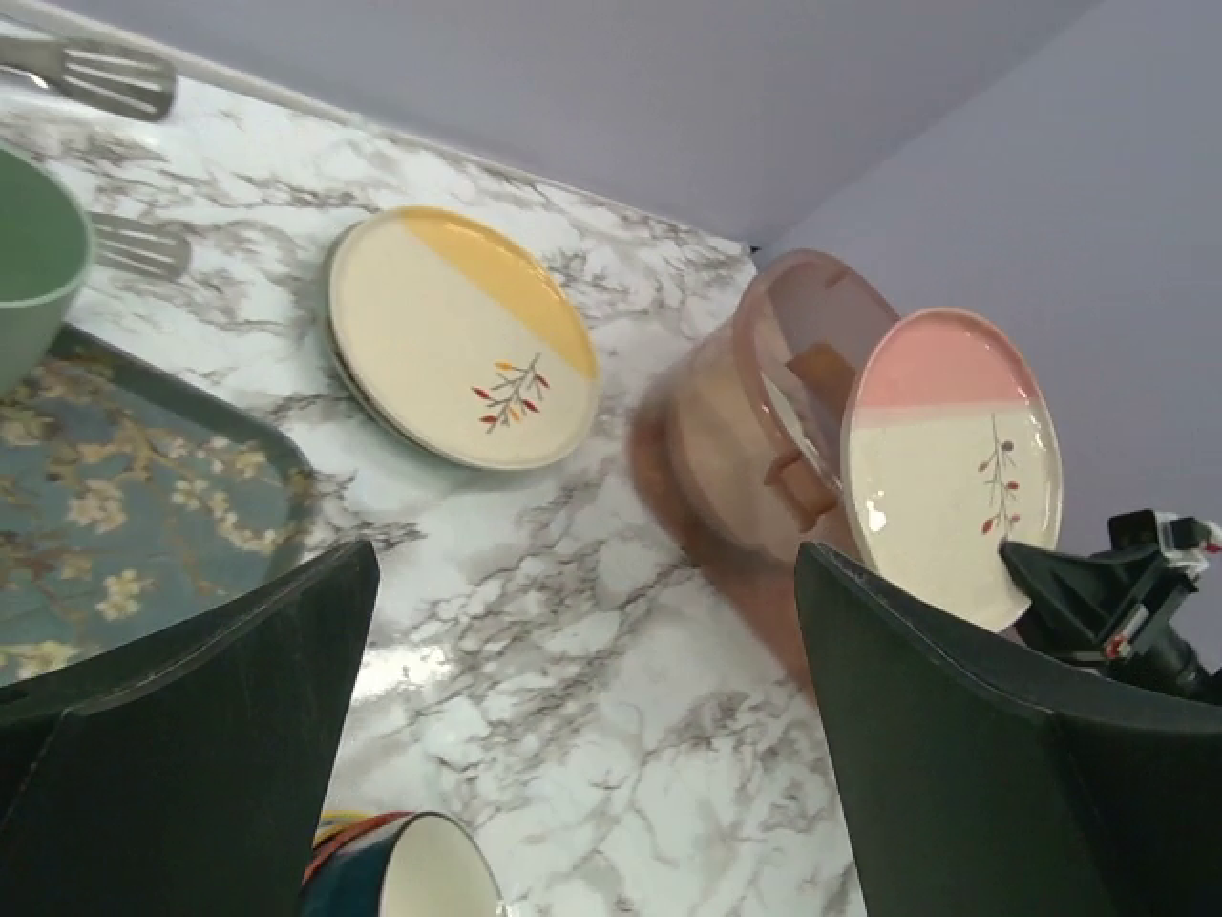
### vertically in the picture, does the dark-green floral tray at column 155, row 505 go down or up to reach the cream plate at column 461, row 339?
Up.

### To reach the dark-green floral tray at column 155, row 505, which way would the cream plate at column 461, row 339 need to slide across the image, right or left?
Left.

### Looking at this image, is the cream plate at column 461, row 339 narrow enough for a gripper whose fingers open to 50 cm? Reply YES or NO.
YES.

